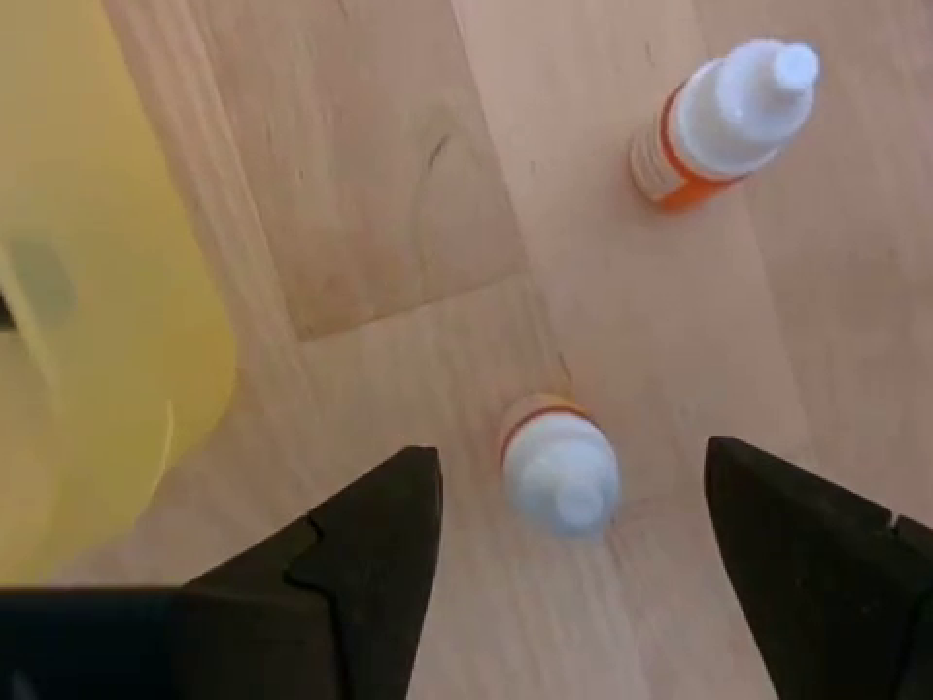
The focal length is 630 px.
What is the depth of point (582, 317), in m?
0.12
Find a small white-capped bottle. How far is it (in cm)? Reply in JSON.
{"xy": [735, 113], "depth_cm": 8.4}
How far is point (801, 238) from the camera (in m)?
0.13
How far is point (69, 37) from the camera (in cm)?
11.3
